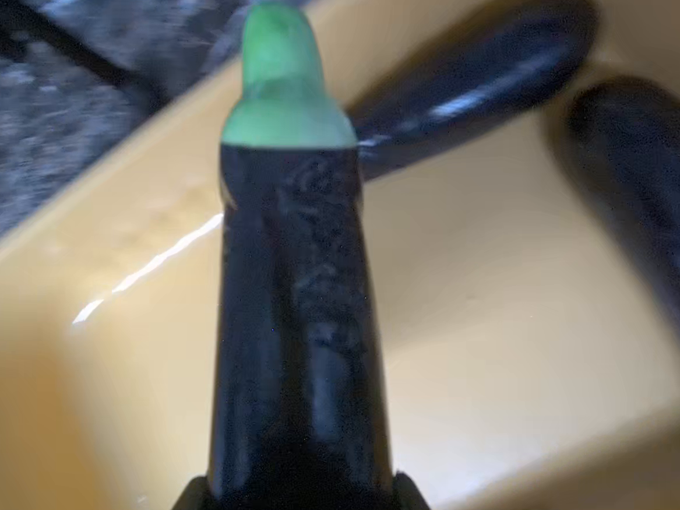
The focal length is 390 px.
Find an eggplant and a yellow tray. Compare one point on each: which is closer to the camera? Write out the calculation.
Eggplant: at (502, 63), depth ≈ 16.2 cm
Yellow tray: at (549, 408), depth ≈ 18.7 cm
Comparison: 16.2 < 18.7
Closer: eggplant
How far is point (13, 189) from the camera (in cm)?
27.6
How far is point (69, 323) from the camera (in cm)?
24.9
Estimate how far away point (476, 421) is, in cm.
19.5
